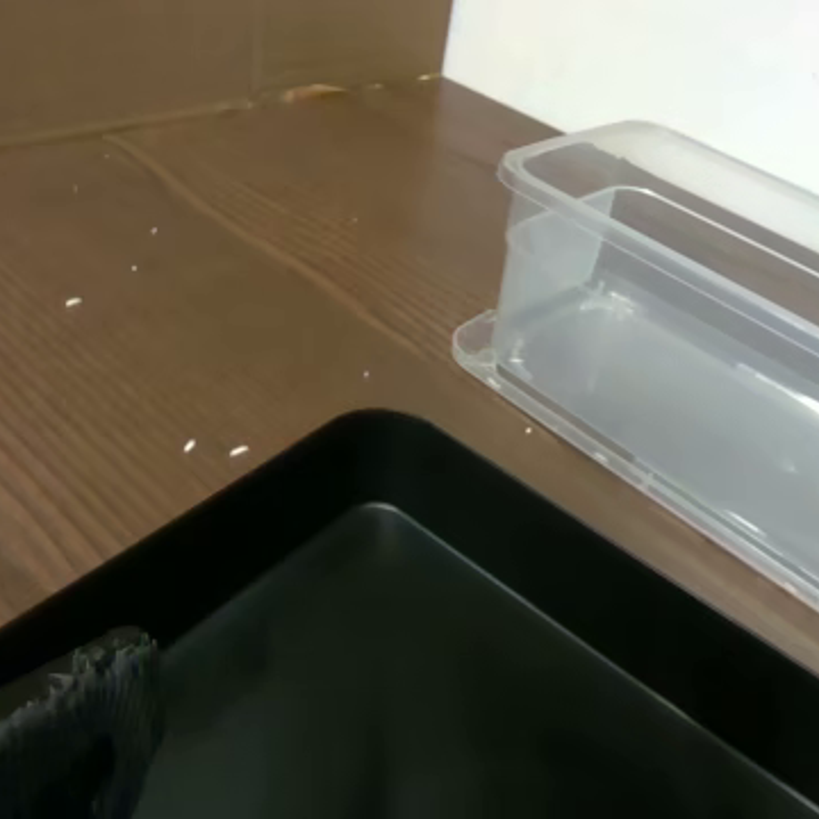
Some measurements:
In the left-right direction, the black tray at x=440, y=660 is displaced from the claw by 2.1 centimeters to the left.
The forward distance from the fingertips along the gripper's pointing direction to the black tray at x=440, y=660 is 10.8 centimeters.
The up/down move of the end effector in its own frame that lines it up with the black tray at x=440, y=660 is 10.6 centimeters down.
